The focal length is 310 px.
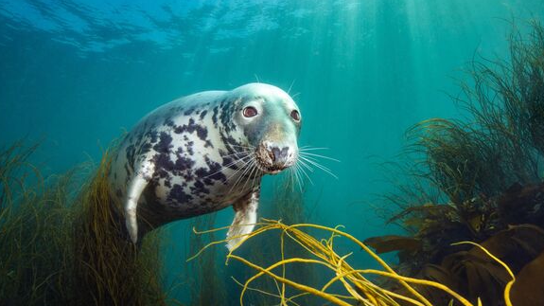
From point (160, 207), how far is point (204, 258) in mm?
4265

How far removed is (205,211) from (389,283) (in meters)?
1.85

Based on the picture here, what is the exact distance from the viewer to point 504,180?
3446 millimetres

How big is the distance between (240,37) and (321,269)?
21658 mm

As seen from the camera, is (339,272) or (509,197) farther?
(509,197)

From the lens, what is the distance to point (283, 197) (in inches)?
288

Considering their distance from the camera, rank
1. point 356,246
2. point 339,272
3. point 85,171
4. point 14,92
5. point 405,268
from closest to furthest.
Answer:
1. point 339,272
2. point 405,268
3. point 85,171
4. point 356,246
5. point 14,92

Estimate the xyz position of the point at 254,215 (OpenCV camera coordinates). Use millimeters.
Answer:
(-188, 650, 3222)

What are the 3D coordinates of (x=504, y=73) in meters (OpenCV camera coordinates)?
(2.77, -0.95, 3.67)

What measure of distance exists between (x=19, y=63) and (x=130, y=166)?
35.2m

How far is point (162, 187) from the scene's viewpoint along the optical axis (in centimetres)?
281

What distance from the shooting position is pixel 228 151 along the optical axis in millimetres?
2685

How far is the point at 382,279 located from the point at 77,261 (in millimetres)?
3059

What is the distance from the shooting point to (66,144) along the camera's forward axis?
229ft

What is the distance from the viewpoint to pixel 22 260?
3.68 m

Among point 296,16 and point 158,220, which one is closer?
point 158,220

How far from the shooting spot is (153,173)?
9.15ft

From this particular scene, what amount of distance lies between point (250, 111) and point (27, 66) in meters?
37.0

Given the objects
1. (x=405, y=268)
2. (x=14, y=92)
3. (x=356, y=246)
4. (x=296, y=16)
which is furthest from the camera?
(x=14, y=92)

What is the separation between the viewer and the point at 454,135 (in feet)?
12.2

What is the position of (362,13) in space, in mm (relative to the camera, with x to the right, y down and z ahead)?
(7455, -11424, 25454)

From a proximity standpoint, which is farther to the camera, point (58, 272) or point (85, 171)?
point (85, 171)

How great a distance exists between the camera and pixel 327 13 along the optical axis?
2482 cm
